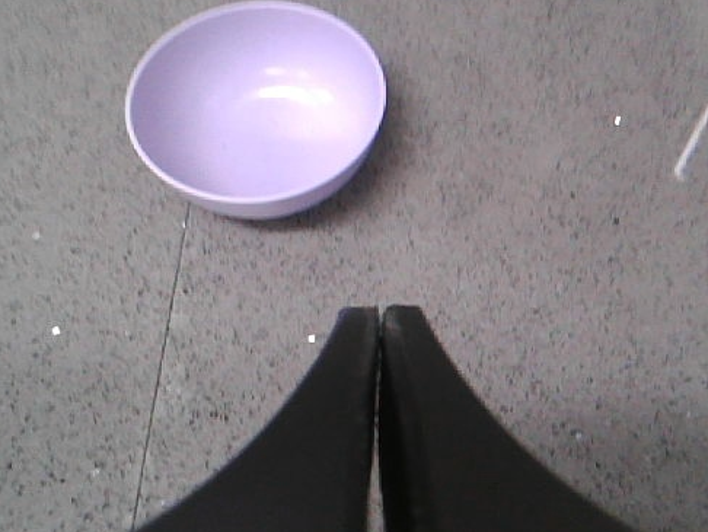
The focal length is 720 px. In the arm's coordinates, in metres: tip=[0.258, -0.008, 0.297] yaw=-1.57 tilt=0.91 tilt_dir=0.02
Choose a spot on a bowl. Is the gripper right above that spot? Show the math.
Bowl: at (255, 107)
Going straight down, the gripper lands at: (373, 517)
Offset right in the image ≈ -0.073 m
Offset up in the image ≈ 0.217 m
Image right, in the arm's axes = (cos(yaw), sin(yaw)) = (cos(-1.57), sin(-1.57)) = (0.001, -1.000)
Image up, in the arm's axes = (-sin(yaw), cos(yaw)) = (1.000, 0.001)
Move = offset right · image right + offset up · image up = -0.073 · (0.001, -1.000) + 0.217 · (1.000, 0.001) = (0.217, 0.073) m
Goal = tip + move = (0.258, -0.008) + (0.217, 0.073) = (0.475, 0.065) m
Distance to move = √(0.217² + 0.073²) = 0.229 m
Lined up (within 0.02 m)? 0.229 ≥ 0.02, so no
